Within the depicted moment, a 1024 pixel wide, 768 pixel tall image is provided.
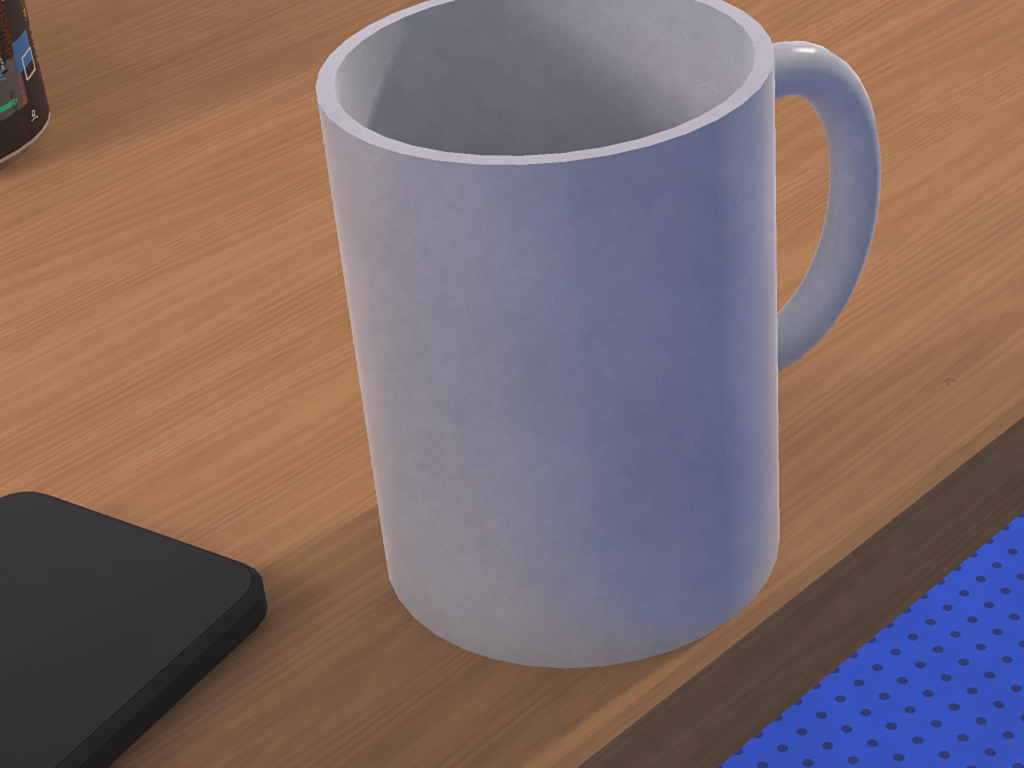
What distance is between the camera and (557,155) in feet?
0.94

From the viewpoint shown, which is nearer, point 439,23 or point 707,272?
point 707,272

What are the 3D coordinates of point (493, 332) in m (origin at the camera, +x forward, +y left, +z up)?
(0.303, 0.003, 0.008)

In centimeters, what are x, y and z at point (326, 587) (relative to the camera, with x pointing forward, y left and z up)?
(36.4, 3.5, -3.9)

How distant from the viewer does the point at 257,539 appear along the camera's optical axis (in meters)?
0.38

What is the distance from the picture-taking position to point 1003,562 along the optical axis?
1.79m

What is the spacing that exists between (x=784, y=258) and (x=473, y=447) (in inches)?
6.32

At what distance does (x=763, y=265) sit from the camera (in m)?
0.32

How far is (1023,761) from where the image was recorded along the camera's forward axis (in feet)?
5.15

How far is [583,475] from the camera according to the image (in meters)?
0.32

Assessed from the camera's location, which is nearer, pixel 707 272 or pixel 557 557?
pixel 707 272

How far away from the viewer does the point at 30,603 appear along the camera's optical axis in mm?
354

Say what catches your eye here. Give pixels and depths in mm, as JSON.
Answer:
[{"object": "mug", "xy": [580, 307], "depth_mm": 299}]

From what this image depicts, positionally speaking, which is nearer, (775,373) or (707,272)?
(707,272)

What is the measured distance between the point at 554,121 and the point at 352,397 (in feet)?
0.29

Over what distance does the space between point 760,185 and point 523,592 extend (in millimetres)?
81

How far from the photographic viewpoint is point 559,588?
329 millimetres
